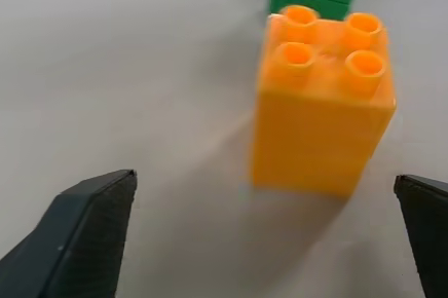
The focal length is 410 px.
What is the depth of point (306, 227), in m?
0.110
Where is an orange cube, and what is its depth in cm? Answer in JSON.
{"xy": [326, 97], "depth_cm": 9.1}
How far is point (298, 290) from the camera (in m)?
0.097
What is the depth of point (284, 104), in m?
0.094
